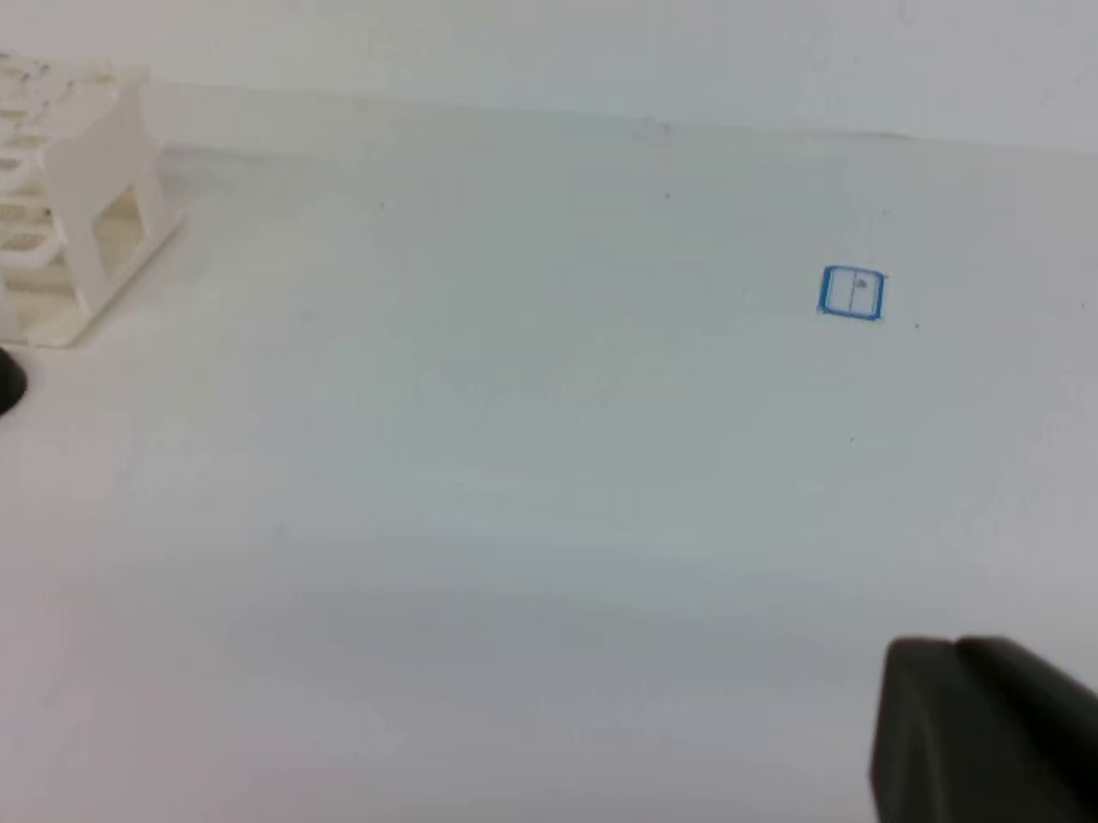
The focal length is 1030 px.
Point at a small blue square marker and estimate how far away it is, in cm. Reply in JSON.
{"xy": [851, 292], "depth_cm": 46.1}
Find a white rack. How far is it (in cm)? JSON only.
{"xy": [86, 215], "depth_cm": 41.3}
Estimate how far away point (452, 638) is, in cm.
31.5
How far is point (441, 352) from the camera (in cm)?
42.1
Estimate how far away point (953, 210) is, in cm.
51.5
